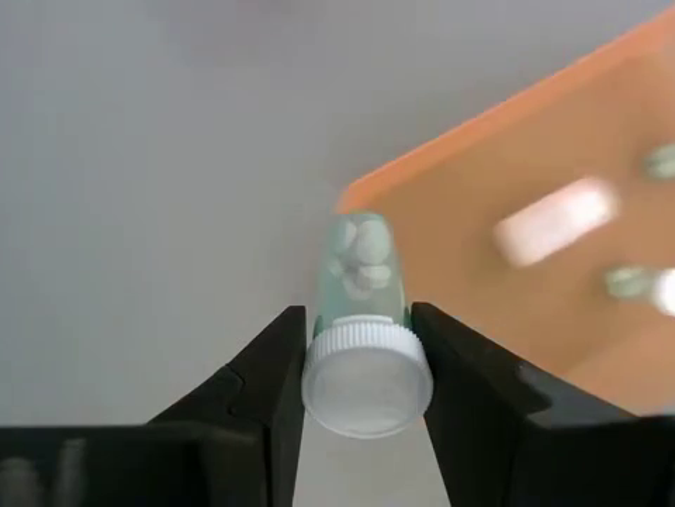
The camera depth at the bottle at 360,331 is 3.7 in.
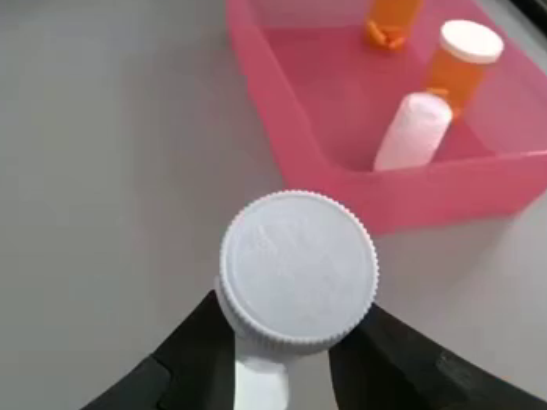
The camera depth at the spot at pixel 181,302 is 10.7 in.
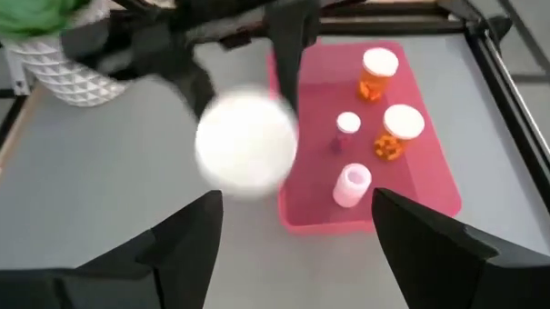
The camera depth at the spot at pixel 169,179 is 15.1 in.
